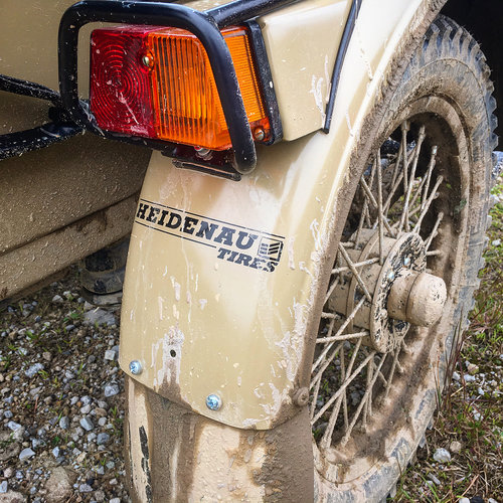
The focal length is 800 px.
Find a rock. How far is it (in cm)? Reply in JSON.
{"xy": [99, 317], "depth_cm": 130.2}
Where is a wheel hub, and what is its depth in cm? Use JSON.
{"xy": [388, 289], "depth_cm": 90.9}
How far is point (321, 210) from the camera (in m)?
0.733
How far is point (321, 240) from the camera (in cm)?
73.5
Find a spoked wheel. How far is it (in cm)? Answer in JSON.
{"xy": [402, 271], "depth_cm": 92.5}
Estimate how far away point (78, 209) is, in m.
0.928
